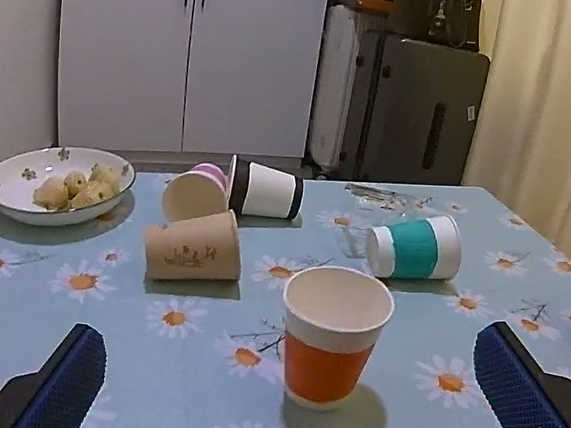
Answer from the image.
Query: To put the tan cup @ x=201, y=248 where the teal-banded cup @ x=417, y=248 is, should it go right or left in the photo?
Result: right
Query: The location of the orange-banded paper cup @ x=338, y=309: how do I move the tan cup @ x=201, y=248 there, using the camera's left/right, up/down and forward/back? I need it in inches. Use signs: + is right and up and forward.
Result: [4.5, -1.2, -4.0]
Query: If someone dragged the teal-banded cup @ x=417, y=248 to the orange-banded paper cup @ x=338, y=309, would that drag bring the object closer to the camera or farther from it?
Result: closer
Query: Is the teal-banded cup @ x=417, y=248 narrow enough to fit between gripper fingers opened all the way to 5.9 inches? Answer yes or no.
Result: yes
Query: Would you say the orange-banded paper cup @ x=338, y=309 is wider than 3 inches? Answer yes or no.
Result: no
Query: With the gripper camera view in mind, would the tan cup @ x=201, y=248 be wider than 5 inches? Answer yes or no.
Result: no
